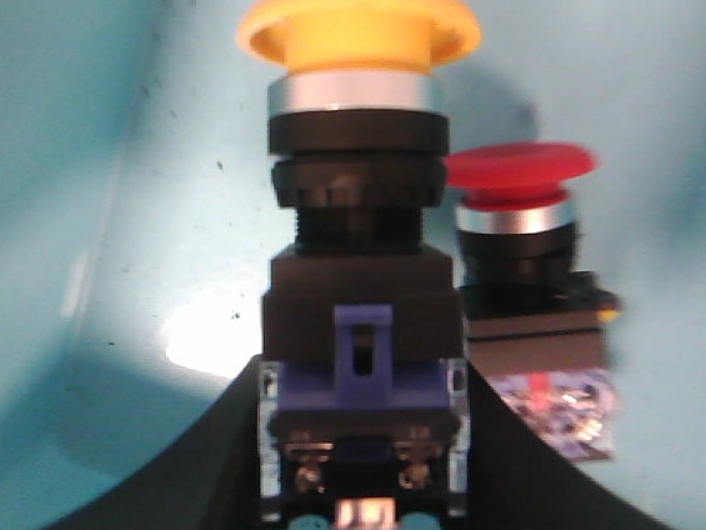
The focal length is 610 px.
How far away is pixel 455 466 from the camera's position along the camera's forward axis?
82 mm

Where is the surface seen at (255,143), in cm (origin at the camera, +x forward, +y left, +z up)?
(18.2, 2.9, 3.6)

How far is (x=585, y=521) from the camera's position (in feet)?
0.214

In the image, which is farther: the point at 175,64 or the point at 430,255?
the point at 175,64

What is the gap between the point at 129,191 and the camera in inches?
7.32

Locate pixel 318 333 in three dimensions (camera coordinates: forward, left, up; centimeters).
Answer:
(9.1, 0.5, -1.0)

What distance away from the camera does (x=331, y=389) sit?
0.091 metres

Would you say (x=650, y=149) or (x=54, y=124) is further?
(x=650, y=149)

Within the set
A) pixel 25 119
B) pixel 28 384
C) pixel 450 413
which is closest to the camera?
pixel 450 413

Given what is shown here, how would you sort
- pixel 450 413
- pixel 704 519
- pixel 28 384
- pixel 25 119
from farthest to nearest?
pixel 704 519 → pixel 28 384 → pixel 25 119 → pixel 450 413

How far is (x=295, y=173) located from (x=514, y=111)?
0.344 feet

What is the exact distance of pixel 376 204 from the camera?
93 millimetres

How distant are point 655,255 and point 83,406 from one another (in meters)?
0.182

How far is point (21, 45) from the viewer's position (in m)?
0.131

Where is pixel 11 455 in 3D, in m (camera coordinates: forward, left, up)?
(0.178, 0.097, -0.054)

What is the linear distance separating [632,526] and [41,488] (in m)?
0.171

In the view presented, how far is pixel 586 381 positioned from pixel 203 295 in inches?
4.42

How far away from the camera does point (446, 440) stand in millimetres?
82

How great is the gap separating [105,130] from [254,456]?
0.399 feet

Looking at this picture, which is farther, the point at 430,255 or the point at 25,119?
the point at 25,119

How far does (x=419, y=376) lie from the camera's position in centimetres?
8.8

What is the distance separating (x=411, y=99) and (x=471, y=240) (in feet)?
0.232

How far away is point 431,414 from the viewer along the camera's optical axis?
0.087 meters
